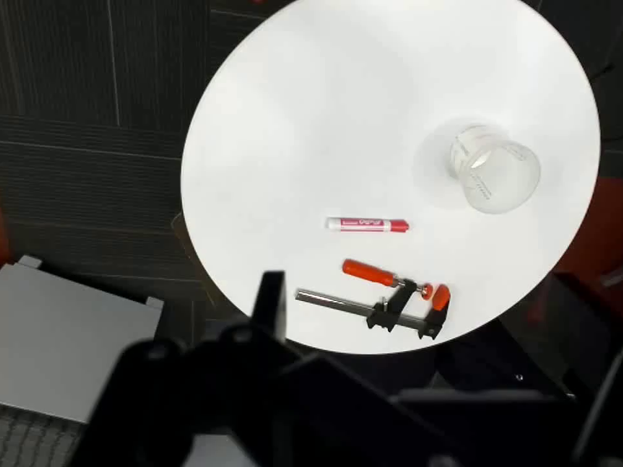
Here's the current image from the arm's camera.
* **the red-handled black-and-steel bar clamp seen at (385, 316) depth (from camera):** 79 cm
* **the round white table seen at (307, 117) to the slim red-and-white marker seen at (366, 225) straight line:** 19 cm
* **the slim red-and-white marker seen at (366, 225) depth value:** 71 cm
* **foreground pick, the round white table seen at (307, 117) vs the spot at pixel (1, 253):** the round white table seen at (307, 117)
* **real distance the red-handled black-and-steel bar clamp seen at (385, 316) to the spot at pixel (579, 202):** 35 cm
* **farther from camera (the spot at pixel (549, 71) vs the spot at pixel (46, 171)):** the spot at pixel (46, 171)
